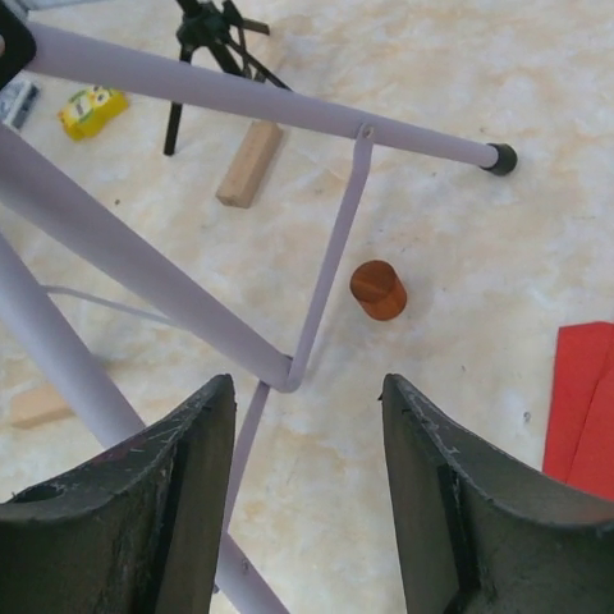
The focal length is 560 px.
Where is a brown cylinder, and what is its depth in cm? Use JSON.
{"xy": [376, 287], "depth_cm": 33.2}
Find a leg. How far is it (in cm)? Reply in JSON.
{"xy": [33, 188], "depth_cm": 16.6}
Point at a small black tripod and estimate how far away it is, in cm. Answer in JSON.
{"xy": [207, 24], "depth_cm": 41.3}
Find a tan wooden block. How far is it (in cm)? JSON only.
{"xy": [241, 184], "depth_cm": 43.4}
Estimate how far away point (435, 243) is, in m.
0.365
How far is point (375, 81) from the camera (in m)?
0.449
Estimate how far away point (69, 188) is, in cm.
17.7
